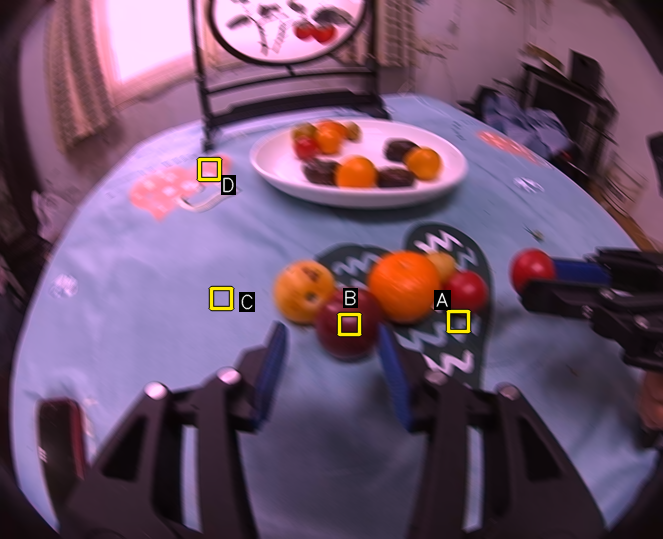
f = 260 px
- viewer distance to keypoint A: 16 cm.
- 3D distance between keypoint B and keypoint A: 8 cm.
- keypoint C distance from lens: 17 cm.
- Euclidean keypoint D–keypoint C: 23 cm.
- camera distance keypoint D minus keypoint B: 19 cm.
